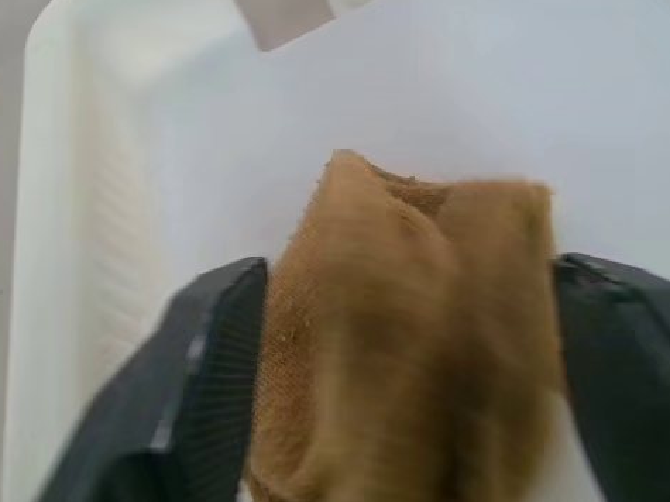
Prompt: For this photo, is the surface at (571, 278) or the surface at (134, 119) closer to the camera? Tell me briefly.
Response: Looks like the surface at (571, 278).

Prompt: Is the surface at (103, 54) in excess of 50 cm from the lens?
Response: No

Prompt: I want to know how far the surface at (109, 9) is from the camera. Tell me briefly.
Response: Estimated at 21.7 cm.

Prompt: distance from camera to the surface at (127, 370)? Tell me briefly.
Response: Estimated at 6.8 cm.

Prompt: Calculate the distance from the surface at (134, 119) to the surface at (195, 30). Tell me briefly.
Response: Approximately 4.6 cm.

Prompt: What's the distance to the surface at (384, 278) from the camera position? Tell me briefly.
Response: About 11.1 cm from the camera.

